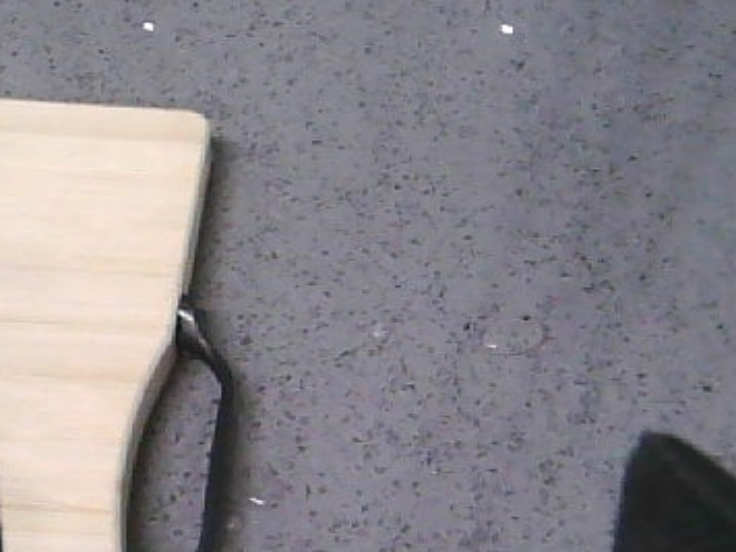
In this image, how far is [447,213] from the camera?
37.1 cm

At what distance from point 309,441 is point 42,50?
8.32 inches

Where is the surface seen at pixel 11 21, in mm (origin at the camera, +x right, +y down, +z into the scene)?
(-152, -108, 422)

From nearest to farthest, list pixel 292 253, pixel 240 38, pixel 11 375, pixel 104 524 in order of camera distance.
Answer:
pixel 104 524, pixel 11 375, pixel 292 253, pixel 240 38

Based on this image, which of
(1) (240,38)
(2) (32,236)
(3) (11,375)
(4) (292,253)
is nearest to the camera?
(3) (11,375)

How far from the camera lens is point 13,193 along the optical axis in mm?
340

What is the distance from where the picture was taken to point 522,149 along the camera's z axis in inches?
15.48

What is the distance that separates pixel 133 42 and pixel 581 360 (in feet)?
0.740

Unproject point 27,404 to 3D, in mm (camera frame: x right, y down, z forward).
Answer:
(-99, 37, 293)

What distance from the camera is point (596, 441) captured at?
1.044 ft

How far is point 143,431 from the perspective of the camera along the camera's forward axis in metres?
0.309

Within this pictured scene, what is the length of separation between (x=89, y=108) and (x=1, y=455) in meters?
0.140

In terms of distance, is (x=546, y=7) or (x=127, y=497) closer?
(x=127, y=497)

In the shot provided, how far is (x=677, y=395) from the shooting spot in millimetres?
330

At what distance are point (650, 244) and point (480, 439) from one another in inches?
4.09

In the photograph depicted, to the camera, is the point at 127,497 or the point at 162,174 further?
the point at 162,174

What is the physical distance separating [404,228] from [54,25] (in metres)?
0.180

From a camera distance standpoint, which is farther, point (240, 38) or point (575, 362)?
point (240, 38)

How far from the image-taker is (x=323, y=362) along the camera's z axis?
0.329 meters

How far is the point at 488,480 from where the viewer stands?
1.009 feet

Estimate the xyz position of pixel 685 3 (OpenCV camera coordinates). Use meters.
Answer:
(0.140, -0.121, 0.453)

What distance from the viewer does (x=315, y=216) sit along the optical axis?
1.202 ft

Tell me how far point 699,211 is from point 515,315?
3.44 inches
